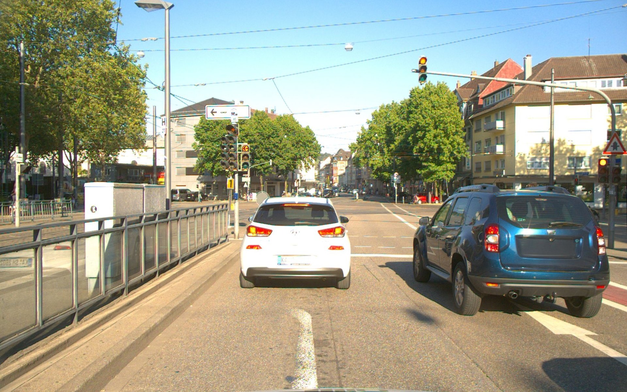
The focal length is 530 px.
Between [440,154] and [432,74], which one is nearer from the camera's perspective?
[432,74]

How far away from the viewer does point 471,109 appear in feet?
248

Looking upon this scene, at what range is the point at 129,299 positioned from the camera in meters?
6.39

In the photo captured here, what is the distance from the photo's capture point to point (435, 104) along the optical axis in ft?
219

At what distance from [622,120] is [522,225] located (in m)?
60.2

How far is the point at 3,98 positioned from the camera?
1452 inches

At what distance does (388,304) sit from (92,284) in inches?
152

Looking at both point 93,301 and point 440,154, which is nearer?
point 93,301

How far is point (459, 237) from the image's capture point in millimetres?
7219

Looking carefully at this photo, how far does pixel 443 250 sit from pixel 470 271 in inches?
57.2

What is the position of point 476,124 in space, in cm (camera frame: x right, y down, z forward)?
(2177, -894, 7250)

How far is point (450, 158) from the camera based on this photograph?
6748cm

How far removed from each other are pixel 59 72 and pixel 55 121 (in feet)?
12.3

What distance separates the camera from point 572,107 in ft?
192

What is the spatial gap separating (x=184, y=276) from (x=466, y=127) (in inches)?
2868

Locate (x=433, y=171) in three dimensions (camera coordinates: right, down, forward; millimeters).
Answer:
(14773, -2637, 68022)

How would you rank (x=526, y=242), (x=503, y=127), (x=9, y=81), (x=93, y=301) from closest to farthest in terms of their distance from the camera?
1. (x=93, y=301)
2. (x=526, y=242)
3. (x=9, y=81)
4. (x=503, y=127)

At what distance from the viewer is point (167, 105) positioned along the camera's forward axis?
9.22 m

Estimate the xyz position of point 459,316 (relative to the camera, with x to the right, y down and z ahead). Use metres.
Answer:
(1.83, 1.53, 6.86)

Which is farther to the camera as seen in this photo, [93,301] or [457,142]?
[457,142]

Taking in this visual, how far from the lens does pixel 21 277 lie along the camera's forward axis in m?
7.79

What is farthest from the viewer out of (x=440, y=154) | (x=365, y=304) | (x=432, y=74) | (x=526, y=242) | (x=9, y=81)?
(x=440, y=154)

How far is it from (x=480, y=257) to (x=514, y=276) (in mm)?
441
